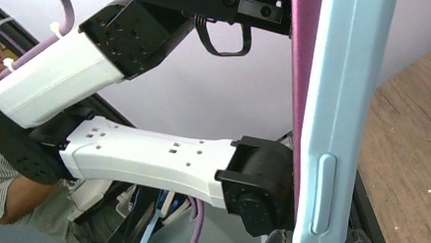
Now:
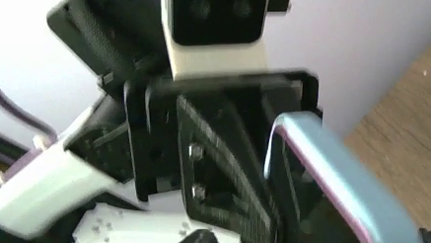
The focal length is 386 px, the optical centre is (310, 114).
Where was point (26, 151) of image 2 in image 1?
[39, 46]
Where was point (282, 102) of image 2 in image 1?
moved
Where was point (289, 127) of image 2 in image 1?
moved
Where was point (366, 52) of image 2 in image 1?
[394, 25]
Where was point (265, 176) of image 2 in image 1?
moved
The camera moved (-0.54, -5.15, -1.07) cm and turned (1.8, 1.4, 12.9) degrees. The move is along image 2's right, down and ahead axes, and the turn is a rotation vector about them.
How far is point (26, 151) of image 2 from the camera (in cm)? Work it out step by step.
Same point in image 1: (39, 46)
Lens distortion: too large to triangulate
Estimated depth ≈ 64.1 cm
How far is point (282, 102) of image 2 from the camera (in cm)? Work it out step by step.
Same point in image 1: it moved, so can't triangulate
Estimated depth ≈ 18.4 cm
